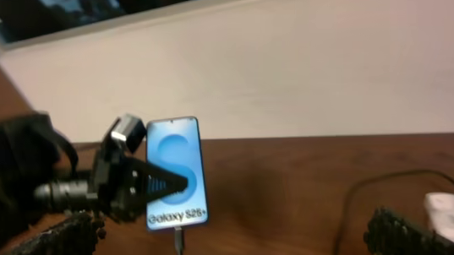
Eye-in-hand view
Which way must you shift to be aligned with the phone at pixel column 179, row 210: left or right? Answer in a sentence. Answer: The lateral correction needed for the phone at pixel column 179, row 210 is to the left.
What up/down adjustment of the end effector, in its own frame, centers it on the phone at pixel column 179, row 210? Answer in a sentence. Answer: The TCP, moving up or down in the gripper's frame to center on the phone at pixel column 179, row 210, needs to go 14 centimeters down.
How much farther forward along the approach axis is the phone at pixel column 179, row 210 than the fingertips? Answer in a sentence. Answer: The approach-axis offset between the TCP and the phone at pixel column 179, row 210 is 19 centimeters.
